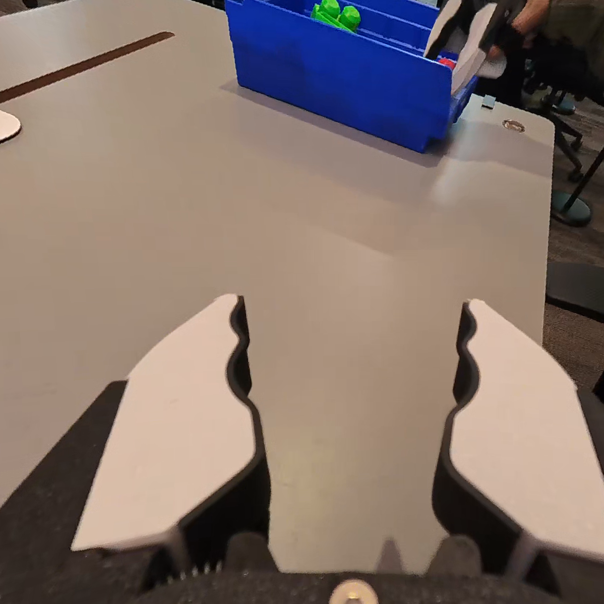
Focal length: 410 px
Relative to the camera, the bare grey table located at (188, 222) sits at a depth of 38 cm.
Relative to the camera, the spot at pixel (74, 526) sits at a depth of 6 cm.
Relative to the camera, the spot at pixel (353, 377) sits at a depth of 28 cm.
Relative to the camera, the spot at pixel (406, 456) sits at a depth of 24 cm.
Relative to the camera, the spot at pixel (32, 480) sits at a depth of 7 cm.
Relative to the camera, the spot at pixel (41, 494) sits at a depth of 7 cm.
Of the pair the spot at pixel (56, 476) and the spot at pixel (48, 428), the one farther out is the spot at pixel (48, 428).
